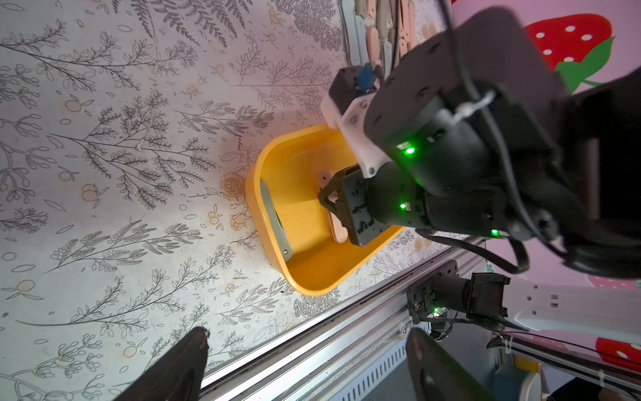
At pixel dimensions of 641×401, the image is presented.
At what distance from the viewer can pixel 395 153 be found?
0.399 feet

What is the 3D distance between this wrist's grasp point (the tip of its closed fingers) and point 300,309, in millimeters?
223

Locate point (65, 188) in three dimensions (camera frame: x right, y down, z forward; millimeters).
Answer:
(-201, -15, 182)

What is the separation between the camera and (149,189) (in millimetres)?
214

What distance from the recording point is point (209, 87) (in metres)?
0.25

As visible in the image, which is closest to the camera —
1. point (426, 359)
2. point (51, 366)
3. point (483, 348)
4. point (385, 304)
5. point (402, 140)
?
point (426, 359)

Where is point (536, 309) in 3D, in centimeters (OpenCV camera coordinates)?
(33.1, 13.9, 33.0)

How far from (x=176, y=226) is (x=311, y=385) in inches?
10.34

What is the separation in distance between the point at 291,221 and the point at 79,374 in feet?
0.75

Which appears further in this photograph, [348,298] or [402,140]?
[348,298]

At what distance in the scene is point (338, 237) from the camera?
0.33 meters

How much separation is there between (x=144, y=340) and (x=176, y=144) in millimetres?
177

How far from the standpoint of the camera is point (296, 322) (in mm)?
299

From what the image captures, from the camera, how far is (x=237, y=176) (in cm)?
26.1

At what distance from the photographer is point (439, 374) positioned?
72 mm

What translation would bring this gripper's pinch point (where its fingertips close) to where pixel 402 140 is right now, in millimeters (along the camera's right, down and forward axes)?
(46, -83, 18)

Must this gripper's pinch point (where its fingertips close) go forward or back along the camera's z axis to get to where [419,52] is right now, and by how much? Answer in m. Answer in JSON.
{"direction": "forward", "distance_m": 0.022}

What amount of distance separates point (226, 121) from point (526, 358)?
36.46 inches

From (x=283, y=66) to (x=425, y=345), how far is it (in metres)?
0.32

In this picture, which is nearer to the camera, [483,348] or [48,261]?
[48,261]

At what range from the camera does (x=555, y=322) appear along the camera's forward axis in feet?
1.01

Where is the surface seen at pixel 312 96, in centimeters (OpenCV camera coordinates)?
(0.0, -15.1, 32.5)

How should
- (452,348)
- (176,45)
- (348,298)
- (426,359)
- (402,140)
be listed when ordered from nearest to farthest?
(426,359)
(402,140)
(176,45)
(348,298)
(452,348)

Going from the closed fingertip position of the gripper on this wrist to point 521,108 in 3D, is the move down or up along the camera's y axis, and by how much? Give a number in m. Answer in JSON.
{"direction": "up", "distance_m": 0.086}

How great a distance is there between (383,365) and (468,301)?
0.19 m

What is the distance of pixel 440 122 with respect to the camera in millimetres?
102

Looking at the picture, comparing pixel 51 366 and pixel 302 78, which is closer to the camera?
pixel 51 366
